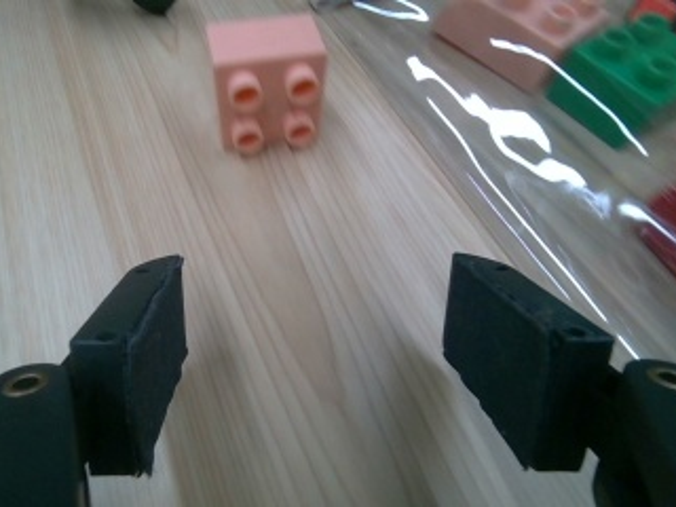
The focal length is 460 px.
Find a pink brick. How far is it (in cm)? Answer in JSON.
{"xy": [267, 81], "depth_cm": 12.6}
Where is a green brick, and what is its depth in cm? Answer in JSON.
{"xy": [643, 72], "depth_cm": 13.6}
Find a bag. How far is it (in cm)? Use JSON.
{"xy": [571, 138], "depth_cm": 15.0}
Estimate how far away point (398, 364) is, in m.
0.11
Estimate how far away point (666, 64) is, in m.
0.14
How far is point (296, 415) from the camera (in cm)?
10.4
